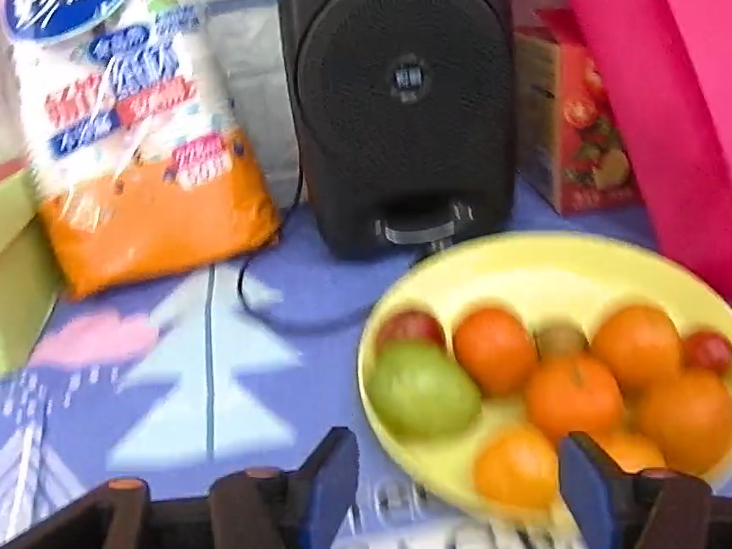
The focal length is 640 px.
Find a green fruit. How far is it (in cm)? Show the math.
Position in the image: (421, 389)
Edge pixels: (381, 350), (457, 436)
Size in the image = sqrt((457 - 381)^2 + (436 - 350)^2) = 115 px
Real size ≈ 4.6 cm
Distance = focal length * real size / size in the image = 640 * 4.6 / 115 = 25.6 cm
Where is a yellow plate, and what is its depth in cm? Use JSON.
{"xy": [569, 262], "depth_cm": 34.4}
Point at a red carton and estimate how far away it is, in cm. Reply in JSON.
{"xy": [574, 131], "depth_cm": 38.1}
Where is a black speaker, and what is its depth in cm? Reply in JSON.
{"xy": [396, 55], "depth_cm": 31.5}
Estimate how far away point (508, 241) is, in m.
0.345
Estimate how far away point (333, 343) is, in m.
0.317
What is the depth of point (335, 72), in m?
0.313
